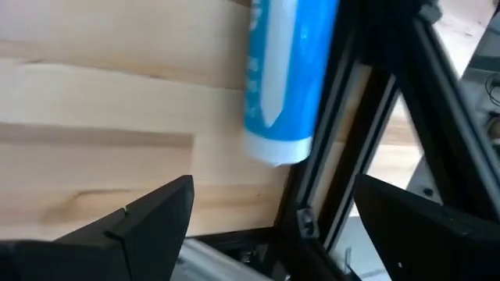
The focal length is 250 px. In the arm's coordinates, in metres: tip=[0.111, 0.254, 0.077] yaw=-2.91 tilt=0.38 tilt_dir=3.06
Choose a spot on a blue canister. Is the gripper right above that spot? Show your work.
Blue canister: at (292, 23)
Spot straight below the gripper: (224, 116)
Gap right in the picture ≈ 0.026 m
Gap up in the picture ≈ 0.062 m
Picture right, in the arm's axes = (cos(yaw), sin(yaw)) = (cos(-2.91), sin(-2.91)) = (-0.973, -0.230)
Picture up, in the arm's axes = (-sin(yaw), cos(yaw)) = (0.230, -0.973)
Move = gap right × picture right + gap up × picture up = 0.026 × (-0.973, -0.230) + 0.062 × (0.230, -0.973) = (-0.011, -0.066) m
Goal = tip + move = (0.111, 0.254) + (-0.011, -0.066) = (0.100, 0.188) m
Distance to move = √((-0.011)² + (-0.066)²) = 0.067 m
Lined up (within 0.02 m)? 0.067 ≥ 0.02, so no
